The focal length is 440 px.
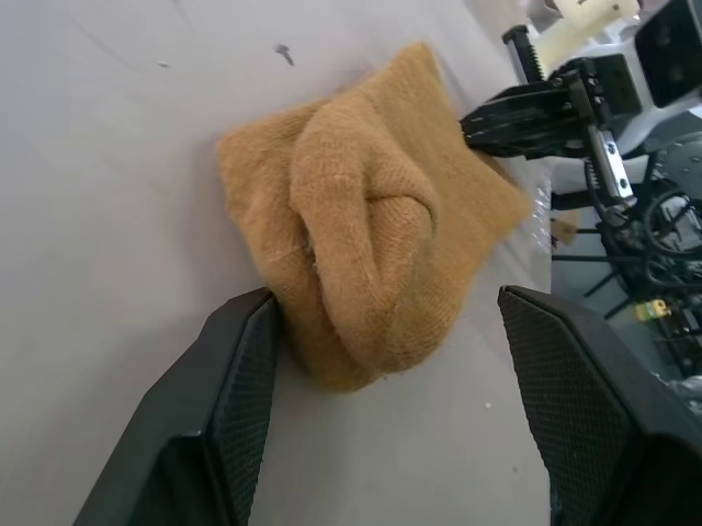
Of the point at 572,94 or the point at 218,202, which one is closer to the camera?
the point at 218,202

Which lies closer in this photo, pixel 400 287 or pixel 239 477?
pixel 239 477

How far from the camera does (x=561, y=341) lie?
74 millimetres

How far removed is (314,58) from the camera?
6.26 inches

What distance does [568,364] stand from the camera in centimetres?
7.1

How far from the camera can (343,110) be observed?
4.66 inches

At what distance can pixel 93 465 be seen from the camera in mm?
68

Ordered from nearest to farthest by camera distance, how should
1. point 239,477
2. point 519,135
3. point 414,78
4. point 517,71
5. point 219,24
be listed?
point 239,477 < point 219,24 < point 414,78 < point 519,135 < point 517,71

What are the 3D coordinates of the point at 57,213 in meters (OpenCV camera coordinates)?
(-0.054, -0.010, 0.080)

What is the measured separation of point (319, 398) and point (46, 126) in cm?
7.9

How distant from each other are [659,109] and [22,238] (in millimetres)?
268

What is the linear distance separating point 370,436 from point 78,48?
0.112 m

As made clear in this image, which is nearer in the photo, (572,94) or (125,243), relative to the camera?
(125,243)

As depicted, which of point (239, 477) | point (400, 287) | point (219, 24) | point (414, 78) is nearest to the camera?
point (239, 477)

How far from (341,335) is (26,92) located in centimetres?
7.9

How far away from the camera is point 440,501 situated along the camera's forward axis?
0.379 feet

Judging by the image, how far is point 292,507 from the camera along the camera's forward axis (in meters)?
0.083

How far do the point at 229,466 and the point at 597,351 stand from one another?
0.196 ft

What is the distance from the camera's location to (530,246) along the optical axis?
0.250 metres

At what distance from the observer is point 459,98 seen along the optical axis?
0.835 feet

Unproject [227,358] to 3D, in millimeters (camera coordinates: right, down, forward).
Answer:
(-21, 16, 73)

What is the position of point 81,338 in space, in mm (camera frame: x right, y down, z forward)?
(-46, 12, 74)
